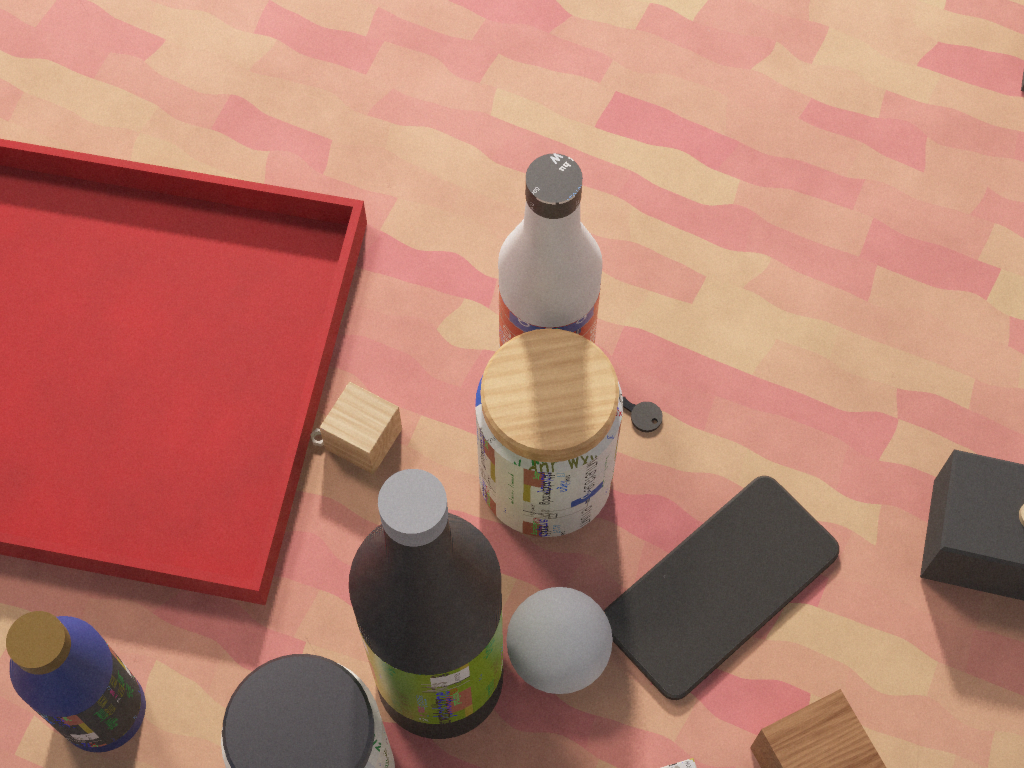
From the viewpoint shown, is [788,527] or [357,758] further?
[788,527]

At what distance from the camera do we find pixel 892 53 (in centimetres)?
118.1

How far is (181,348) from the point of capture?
3.550 feet

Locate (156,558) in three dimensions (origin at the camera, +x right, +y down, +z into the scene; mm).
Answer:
(-219, 107, 1023)

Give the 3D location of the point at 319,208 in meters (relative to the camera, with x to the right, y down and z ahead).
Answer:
(-0.128, -0.117, 1.107)

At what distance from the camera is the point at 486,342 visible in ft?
3.567

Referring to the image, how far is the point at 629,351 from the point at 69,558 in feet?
1.229

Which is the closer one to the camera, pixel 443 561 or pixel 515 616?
pixel 443 561

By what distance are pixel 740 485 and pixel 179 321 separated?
37.9 cm

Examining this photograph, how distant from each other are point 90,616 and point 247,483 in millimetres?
124

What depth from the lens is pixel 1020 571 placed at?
972 millimetres

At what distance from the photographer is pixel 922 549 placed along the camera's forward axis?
1.029 metres

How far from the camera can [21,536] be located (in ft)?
3.285

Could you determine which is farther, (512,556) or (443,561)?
(512,556)

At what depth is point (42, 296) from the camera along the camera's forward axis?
3.602 ft

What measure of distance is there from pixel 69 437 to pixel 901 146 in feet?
1.940

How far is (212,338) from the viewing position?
1085mm
